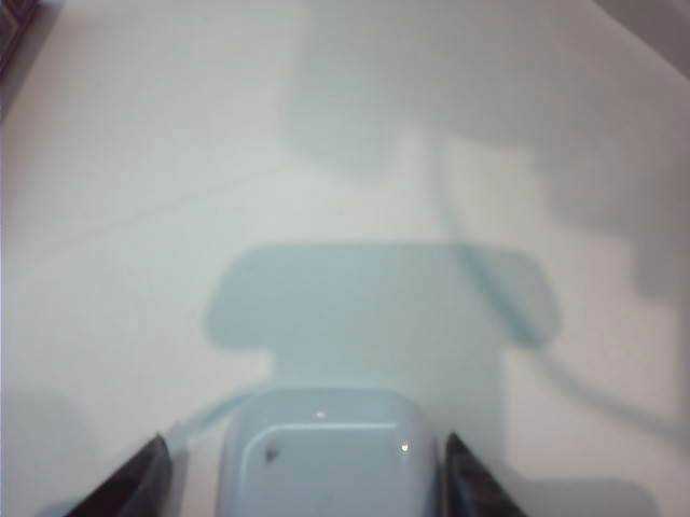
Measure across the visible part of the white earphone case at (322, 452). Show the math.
Actual size ~ 4.6 cm
Edge pixels: (221, 452), (436, 452)
Size in pixels = 436 - 221 = 215 px
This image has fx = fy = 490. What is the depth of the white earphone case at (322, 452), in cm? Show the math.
Distance = focal length * actual size / size in pixels = 490 * 4.6 / 215 = 10.5 cm
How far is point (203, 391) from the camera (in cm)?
11.2
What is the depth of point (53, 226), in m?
0.122
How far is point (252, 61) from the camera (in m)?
0.140
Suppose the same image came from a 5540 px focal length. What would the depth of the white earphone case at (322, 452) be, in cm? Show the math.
Distance = focal length * actual size / size in pixels = 5540 * 4.6 / 215 = 118.5 cm
